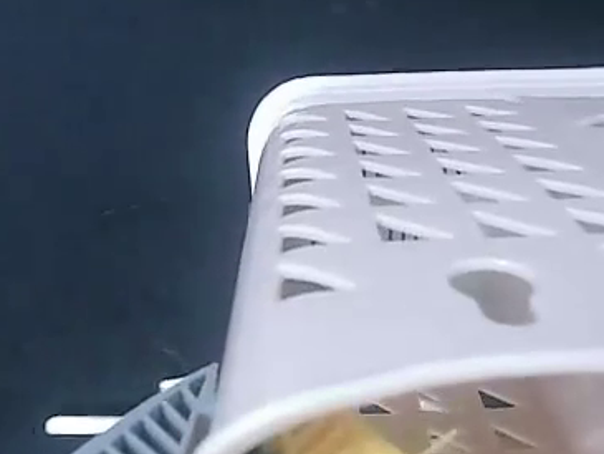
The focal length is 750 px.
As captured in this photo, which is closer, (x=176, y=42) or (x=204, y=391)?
(x=204, y=391)

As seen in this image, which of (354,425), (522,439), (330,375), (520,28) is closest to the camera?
(330,375)

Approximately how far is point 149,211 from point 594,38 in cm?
14.7

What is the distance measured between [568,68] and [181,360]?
0.15 metres

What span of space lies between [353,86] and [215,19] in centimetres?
4.6

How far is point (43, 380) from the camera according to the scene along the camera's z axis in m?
0.25

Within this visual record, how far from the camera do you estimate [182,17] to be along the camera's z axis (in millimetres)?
235

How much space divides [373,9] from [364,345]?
0.17 m

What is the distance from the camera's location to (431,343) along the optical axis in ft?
0.27

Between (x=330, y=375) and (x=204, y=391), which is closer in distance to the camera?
(x=330, y=375)

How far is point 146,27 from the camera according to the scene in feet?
0.77

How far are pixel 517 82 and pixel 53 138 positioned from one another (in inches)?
5.71

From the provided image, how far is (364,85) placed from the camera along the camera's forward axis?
0.23 metres

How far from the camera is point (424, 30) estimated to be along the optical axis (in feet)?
0.76

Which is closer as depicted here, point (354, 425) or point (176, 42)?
point (354, 425)

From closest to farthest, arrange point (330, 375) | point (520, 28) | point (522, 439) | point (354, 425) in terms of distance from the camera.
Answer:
point (330, 375) < point (354, 425) < point (522, 439) < point (520, 28)

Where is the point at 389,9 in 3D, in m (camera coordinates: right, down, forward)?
(0.027, -0.066, 0.232)

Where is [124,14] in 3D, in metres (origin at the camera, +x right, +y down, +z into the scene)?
(-0.054, -0.064, 0.235)

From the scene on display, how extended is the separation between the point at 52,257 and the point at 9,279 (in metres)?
0.02

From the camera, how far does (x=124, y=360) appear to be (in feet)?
0.81

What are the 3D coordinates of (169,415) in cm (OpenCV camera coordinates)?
(-2.0, 2.8, 11.1)

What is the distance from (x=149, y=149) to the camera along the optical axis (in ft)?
0.78

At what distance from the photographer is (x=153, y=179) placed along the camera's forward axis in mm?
239
